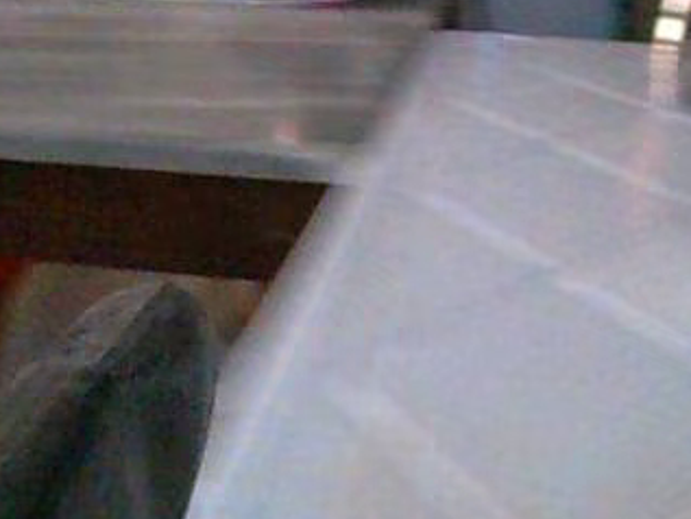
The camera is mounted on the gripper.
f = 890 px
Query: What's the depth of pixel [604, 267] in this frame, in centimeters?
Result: ~30.8cm.
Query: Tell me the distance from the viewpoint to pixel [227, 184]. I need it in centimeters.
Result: ~47.6cm.
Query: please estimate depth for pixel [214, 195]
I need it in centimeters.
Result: ~48.1cm.
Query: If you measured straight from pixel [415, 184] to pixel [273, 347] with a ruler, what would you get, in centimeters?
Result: ~14.9cm.
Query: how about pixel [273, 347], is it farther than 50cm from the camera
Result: No.
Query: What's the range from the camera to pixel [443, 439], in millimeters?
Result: ~215mm.
